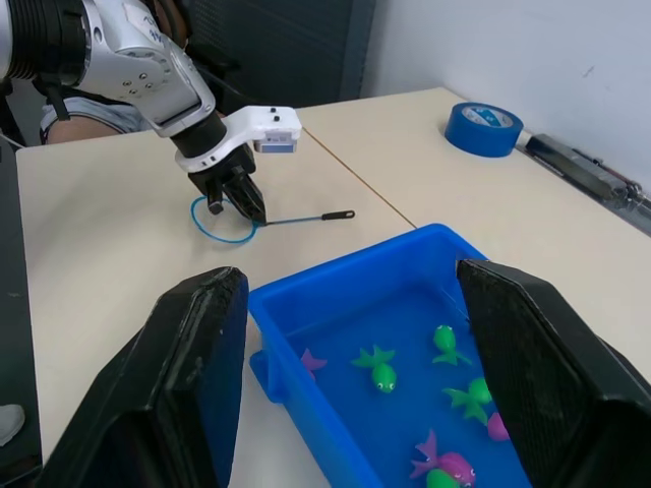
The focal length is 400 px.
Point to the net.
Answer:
(226,218)

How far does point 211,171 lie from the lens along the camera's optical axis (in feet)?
1.23

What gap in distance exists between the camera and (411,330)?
0.35 m

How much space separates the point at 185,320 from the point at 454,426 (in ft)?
0.90

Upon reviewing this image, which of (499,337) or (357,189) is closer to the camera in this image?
(499,337)

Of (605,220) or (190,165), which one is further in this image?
(605,220)

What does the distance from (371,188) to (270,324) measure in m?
0.33

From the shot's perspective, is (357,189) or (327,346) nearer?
(327,346)

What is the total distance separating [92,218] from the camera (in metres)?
0.43

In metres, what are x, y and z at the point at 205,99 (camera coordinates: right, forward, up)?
(-0.100, 0.337, 0.120)

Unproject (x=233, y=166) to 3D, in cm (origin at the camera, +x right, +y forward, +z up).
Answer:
(-8.6, 38.1, 7.1)

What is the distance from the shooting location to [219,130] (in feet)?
1.18

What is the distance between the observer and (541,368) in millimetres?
65

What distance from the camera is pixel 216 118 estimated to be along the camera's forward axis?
0.36 m

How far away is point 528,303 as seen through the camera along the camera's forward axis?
0.228 feet

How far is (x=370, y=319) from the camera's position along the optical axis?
0.36 meters

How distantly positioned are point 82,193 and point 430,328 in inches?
16.11

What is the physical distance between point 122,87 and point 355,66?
2.837ft
